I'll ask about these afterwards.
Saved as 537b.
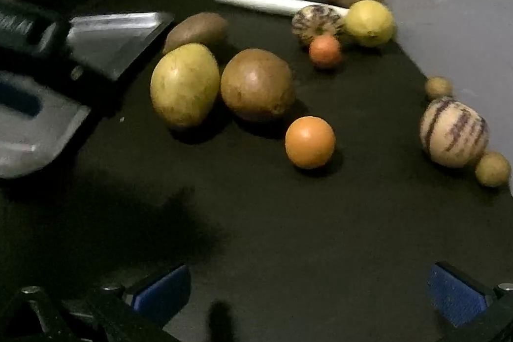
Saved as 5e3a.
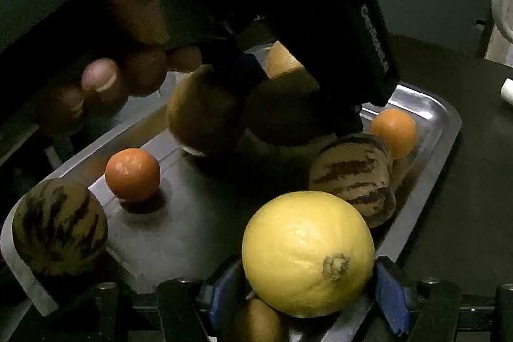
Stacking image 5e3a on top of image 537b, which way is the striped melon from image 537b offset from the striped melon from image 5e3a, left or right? right
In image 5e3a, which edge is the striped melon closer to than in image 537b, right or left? left
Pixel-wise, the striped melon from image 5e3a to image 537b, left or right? right
